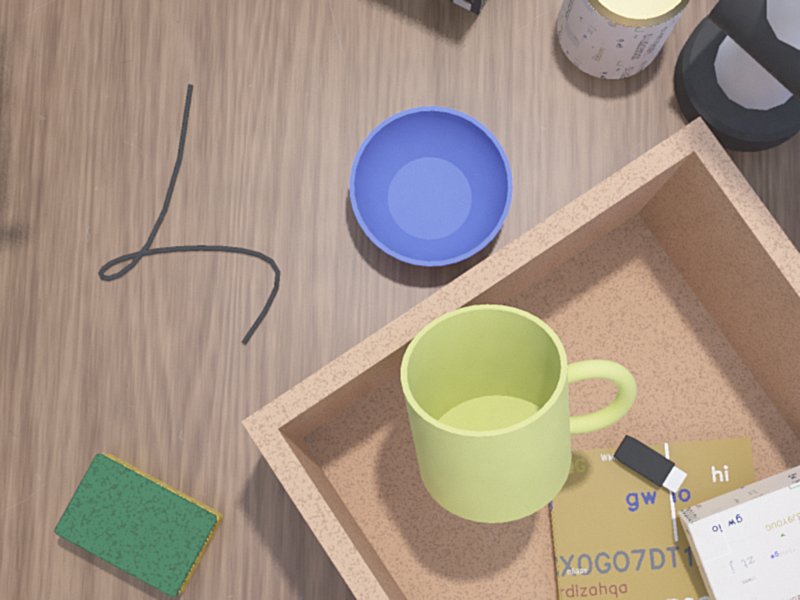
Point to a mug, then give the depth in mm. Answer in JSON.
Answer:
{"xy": [492, 392], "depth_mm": 736}

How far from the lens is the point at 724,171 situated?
69.2cm

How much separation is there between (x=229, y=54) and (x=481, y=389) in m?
0.31

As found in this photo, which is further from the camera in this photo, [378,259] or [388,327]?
[378,259]

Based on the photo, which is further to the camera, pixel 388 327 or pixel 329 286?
pixel 329 286

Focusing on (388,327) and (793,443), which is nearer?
(388,327)

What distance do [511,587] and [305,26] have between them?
0.41 m

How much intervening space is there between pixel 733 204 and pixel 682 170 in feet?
0.16

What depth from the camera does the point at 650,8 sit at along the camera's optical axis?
30.23 inches

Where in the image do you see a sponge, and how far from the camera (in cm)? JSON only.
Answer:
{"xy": [138, 524], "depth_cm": 80.1}

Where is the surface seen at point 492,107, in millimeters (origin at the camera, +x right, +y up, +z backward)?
(64, 133, -873)

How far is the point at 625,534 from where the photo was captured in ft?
2.68

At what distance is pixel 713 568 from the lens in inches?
30.48

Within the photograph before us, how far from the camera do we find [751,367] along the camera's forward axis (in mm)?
836

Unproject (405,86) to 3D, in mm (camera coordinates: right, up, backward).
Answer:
(4, 147, -875)

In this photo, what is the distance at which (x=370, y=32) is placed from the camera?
34.65 inches

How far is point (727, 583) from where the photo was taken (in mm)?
775

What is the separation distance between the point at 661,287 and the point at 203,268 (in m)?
0.31

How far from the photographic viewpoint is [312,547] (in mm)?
831
